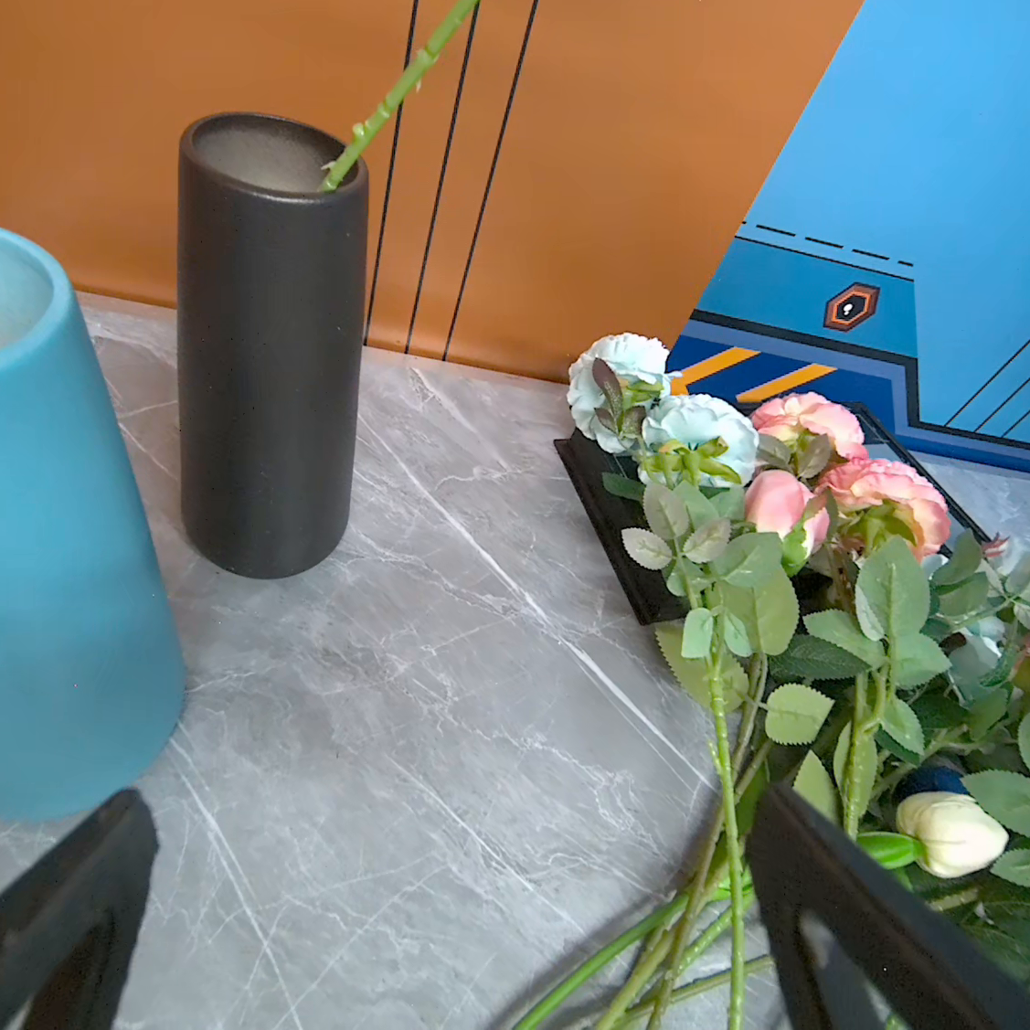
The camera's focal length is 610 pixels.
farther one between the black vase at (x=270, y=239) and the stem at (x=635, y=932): The stem
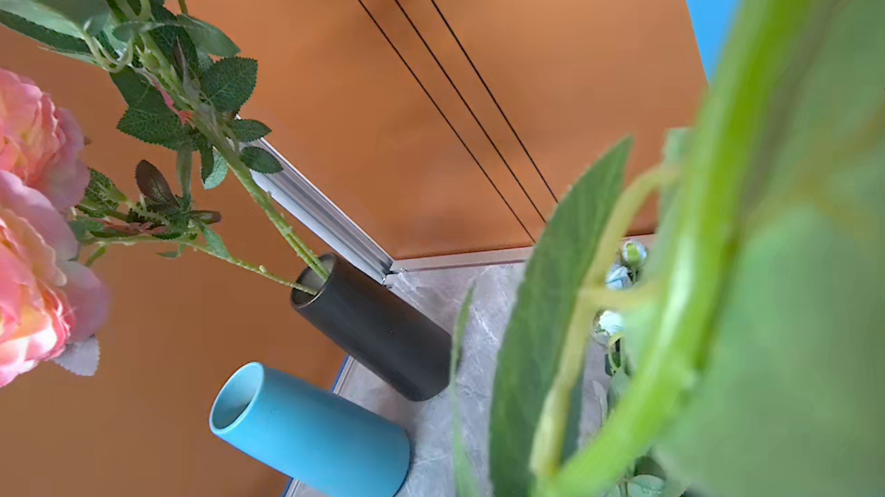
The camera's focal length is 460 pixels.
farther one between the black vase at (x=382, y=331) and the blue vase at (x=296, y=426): The black vase
